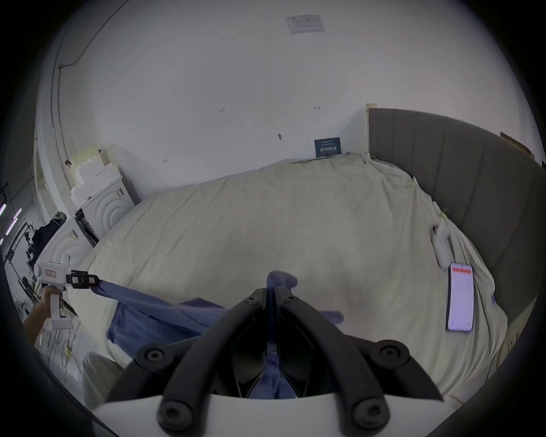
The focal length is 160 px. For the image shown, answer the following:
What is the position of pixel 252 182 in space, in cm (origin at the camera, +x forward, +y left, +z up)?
(82.7, 10.7, 19.1)

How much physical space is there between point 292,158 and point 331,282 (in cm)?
93.2

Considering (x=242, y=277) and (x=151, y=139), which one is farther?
(x=151, y=139)

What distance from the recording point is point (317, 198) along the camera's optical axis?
0.550 m

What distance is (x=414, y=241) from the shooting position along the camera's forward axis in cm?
29.7

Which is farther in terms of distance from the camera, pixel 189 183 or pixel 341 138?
pixel 189 183

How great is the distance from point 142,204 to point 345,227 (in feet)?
4.981

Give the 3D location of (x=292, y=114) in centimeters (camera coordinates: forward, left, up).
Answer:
(88.6, -12.1, 66.1)

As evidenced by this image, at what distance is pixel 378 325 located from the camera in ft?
0.674

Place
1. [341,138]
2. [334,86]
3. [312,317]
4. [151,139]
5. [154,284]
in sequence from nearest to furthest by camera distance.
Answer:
[312,317]
[154,284]
[334,86]
[341,138]
[151,139]

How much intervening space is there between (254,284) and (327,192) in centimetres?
40.6

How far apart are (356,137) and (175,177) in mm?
1459

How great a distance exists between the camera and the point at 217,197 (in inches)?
30.56

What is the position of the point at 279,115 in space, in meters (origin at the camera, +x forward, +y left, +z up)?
(0.898, -0.037, 0.660)

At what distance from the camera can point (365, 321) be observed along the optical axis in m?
0.220

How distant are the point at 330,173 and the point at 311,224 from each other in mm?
354

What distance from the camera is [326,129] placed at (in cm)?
91.7

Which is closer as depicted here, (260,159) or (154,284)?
(154,284)

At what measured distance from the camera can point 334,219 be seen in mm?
446

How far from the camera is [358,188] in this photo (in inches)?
20.94

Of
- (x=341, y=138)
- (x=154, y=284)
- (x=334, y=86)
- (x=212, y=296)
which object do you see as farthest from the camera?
(x=341, y=138)

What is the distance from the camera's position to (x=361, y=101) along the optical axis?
0.759 m

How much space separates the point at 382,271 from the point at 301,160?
3.061 feet
